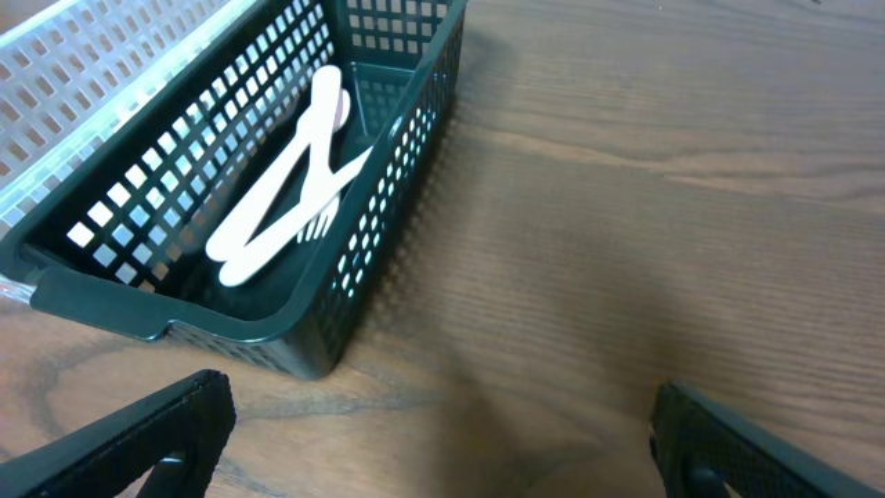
- What tool-frame translation puts the tip on the white basket at 96,56? No need to be exact.
- left by 24 centimeters, up by 6 centimeters, forward by 26 centimeters
- Tell me whether the jaws would still fall short of the forks at 317,174 once pushed 50 centimeters along their axis.
- no
- Could you work out how far sideways the hand must move to line up with the forks at 317,174? No need to be exact.
- left by 8 centimeters
